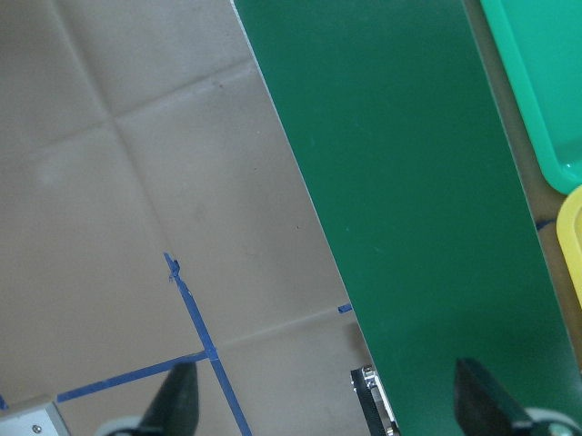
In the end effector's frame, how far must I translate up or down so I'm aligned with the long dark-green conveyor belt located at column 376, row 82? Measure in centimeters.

The gripper's vertical error to the long dark-green conveyor belt located at column 376, row 82, expressed in its own frame, is 14.2 cm up.

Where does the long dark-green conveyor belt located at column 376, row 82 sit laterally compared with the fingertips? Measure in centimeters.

The side offset from the fingertips to the long dark-green conveyor belt located at column 376, row 82 works out to 4.7 cm right.

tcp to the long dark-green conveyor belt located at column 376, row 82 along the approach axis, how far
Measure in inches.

Measured along the approach axis, the fingertips are short of the long dark-green conveyor belt located at column 376, row 82 by 6.0 in.

